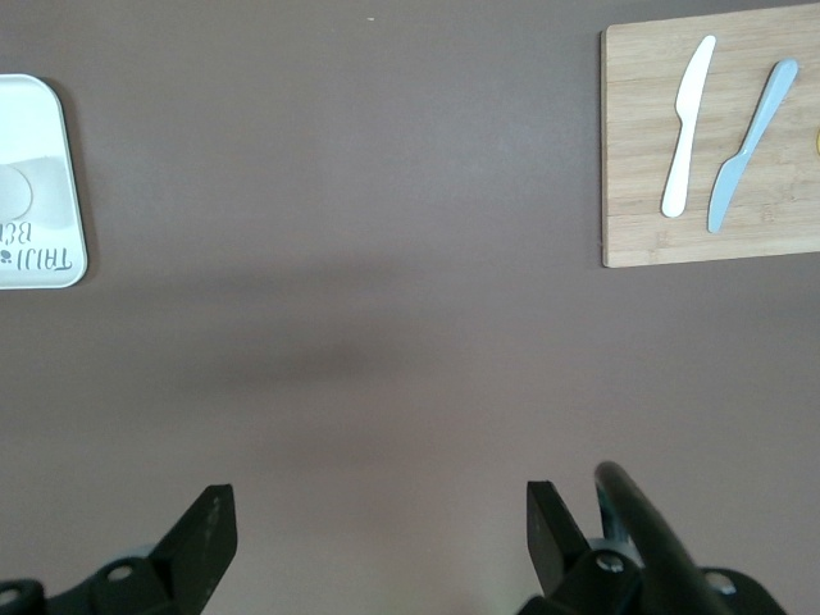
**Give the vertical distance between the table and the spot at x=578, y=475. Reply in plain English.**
Its height is 0.0 cm.

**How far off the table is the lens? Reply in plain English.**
It's 54.0 cm up.

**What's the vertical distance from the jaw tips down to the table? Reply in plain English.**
I'd estimate 39.3 cm.

